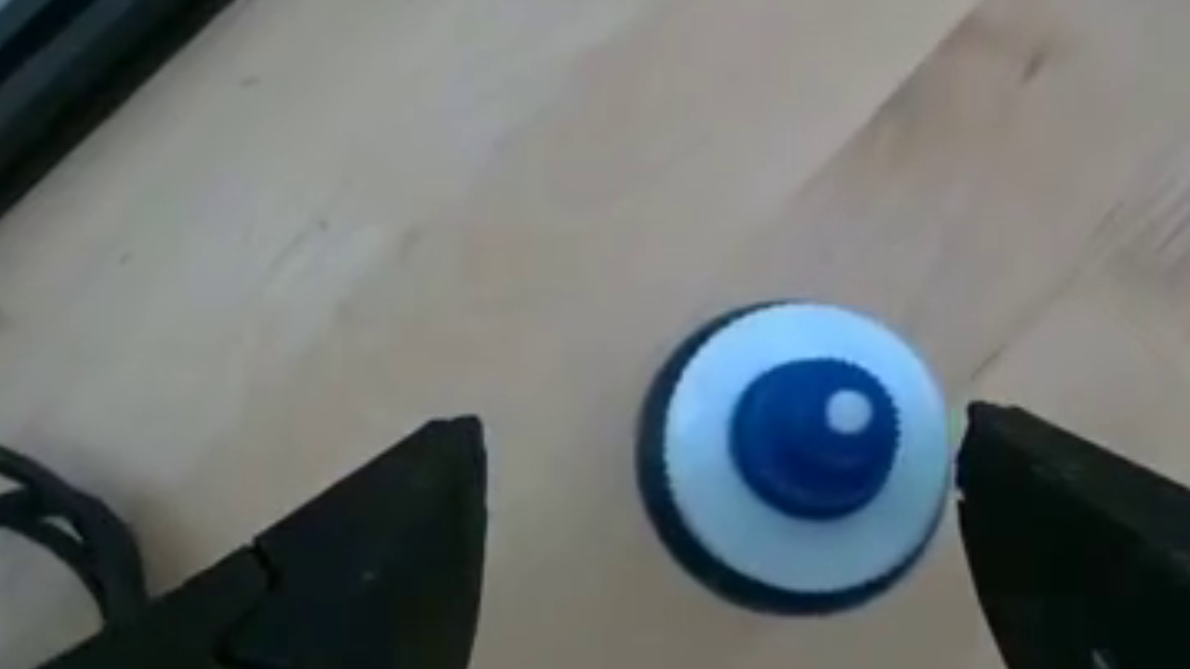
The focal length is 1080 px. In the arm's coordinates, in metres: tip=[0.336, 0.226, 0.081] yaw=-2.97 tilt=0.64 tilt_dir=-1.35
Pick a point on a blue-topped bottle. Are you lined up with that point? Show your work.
Blue-topped bottle: pixel (797, 455)
Where the gripper would land if lowered vertically: (714, 436)
Gap right in the image: about 0.007 m
Gap up in the image: about -0.003 m
Image right, in the arm's axes = (cos(yaw), sin(yaw)) = (cos(-2.97), sin(-2.97)) = (-0.985, -0.171)
Image up, in the arm's axes = (-sin(yaw), cos(yaw)) = (0.171, -0.985)
Move = gap right * image right + gap up * image up = 0.007 * (-0.985, -0.171) + (-0.003) * (0.171, -0.985) = (-0.007, 0.002) m
Goal = tip + move = (0.336, 0.226) + (-0.007, 0.002) = (0.329, 0.228) m
Distance to move = sqrt((-0.007)^2 + 0.002^2) = 0.007 m
Lined up (within 0.02 m)? 0.007 < 0.02, so yes
